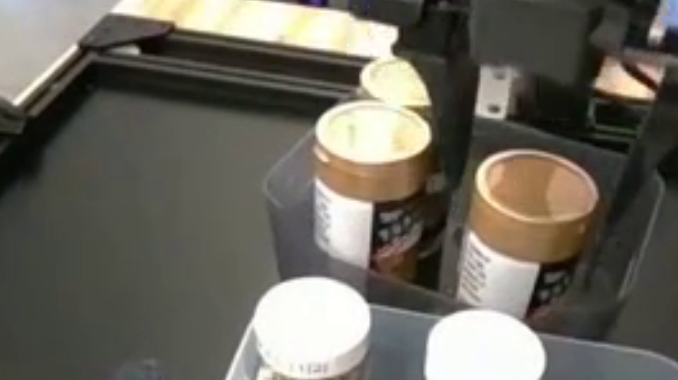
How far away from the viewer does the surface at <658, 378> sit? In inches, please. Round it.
14 inches

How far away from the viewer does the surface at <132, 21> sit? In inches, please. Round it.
28 inches

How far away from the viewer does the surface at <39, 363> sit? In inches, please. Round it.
17 inches

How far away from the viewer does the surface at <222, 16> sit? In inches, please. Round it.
31 inches

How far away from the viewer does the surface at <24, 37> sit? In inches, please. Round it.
99 inches

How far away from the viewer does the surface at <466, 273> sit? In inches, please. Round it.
16 inches

